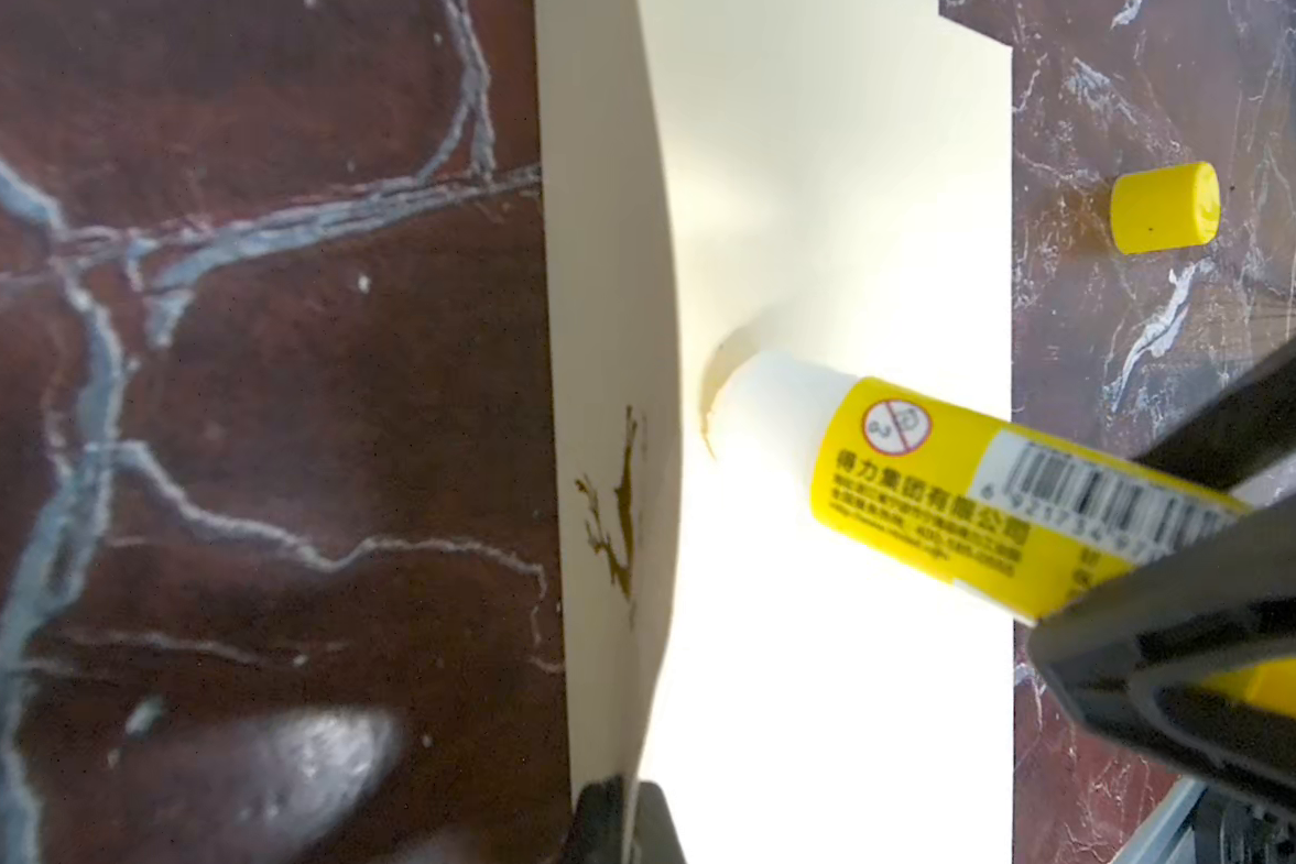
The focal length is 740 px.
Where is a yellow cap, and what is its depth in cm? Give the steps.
Pixel: (1165, 208)
Opposite edges: (1159, 169), (1171, 249)
Size in the image = sqrt((1171 - 1159)^2 + (249 - 169)^2) = 81 px
Actual size: about 2.5 cm
Depth = focal length * actual size / size in the image = 740 * 2.5 / 81 = 22.8 cm
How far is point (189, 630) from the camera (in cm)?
8.6
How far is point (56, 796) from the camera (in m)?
0.078
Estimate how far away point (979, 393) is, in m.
0.198
